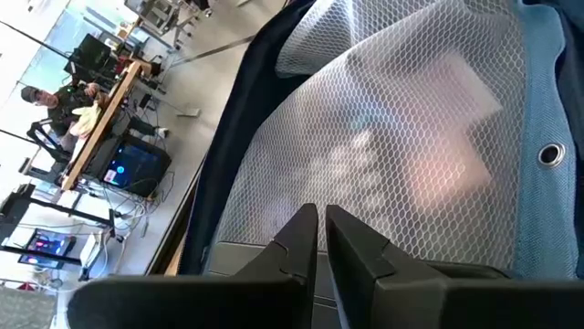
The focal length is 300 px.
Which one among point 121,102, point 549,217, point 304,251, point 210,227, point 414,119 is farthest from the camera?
point 121,102

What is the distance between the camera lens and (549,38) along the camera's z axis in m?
0.15

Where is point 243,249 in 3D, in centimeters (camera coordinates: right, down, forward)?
(-3.4, 5.4, 19.3)

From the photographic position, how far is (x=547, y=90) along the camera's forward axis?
15.4 cm

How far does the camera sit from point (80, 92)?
3.09m

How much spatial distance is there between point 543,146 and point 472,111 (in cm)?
4.0

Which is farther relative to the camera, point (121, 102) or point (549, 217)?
point (121, 102)

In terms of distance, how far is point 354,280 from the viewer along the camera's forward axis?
0.244 feet

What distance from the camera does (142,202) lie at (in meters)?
2.99

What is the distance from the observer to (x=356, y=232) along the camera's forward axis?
8.2 centimetres

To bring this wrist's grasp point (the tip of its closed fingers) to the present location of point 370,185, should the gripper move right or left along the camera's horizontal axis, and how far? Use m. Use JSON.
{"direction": "right", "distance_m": 0.038}

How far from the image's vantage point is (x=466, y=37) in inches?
7.21

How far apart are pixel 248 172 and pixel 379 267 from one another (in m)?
0.21

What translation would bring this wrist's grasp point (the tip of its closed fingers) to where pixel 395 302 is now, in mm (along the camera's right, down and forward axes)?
(8, 6, -56)

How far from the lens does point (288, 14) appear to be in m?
0.25

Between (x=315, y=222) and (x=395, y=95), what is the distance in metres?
0.13

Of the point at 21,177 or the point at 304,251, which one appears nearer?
the point at 304,251

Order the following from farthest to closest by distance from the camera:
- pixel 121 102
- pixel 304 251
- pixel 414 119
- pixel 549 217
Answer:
pixel 121 102
pixel 414 119
pixel 549 217
pixel 304 251

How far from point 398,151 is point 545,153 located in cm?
7.3

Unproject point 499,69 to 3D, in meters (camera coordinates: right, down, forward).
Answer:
(0.124, -0.059, 0.177)

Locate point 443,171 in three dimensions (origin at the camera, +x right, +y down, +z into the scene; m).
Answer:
(0.085, 0.002, 0.168)

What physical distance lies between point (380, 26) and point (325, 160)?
100mm

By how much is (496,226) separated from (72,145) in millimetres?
3734

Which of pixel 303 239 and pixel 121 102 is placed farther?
pixel 121 102

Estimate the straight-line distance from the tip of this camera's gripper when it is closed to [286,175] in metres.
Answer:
0.14

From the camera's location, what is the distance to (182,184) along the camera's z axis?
263.4 cm

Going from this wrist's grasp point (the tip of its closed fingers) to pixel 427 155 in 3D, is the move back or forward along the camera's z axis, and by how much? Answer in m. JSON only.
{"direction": "forward", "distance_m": 0.065}
